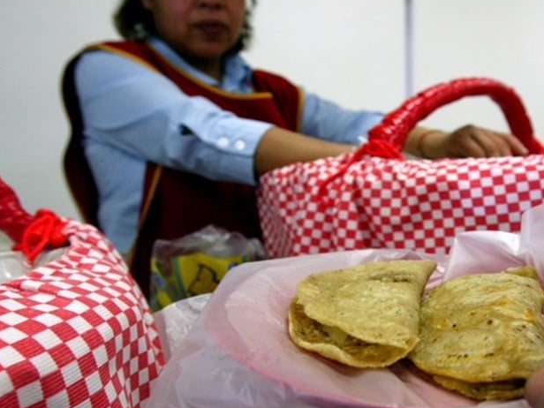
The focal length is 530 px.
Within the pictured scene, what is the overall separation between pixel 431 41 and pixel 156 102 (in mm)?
1748

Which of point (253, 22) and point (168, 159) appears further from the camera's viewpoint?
point (253, 22)

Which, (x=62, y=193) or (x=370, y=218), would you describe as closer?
(x=370, y=218)

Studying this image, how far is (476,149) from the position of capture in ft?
2.42

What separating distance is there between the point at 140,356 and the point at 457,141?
1.84 feet

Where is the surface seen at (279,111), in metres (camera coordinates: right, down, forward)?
(0.02, -0.20, 1.18)

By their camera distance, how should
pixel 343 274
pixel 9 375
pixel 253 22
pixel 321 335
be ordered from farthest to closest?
pixel 253 22 → pixel 343 274 → pixel 321 335 → pixel 9 375

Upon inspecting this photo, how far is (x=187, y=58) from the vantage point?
3.64 feet

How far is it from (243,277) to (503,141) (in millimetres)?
461

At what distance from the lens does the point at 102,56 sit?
3.01 ft

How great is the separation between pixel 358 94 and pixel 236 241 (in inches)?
54.1

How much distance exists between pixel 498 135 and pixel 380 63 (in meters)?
1.44

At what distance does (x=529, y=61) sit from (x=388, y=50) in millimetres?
1151

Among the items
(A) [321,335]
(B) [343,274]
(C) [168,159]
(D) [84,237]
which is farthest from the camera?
(C) [168,159]

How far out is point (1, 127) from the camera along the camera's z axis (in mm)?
1199

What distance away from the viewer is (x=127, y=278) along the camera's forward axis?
49 centimetres

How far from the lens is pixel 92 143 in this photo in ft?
3.14

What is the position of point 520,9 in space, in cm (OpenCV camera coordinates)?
(127, -99, 269)

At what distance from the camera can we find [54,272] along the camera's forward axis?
17.0 inches

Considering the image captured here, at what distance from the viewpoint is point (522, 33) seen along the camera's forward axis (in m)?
2.73

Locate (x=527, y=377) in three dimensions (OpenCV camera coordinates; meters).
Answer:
(0.16, 0.11, 0.32)

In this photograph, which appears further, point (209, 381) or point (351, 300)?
point (351, 300)

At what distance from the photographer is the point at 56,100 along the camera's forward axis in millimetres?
1293
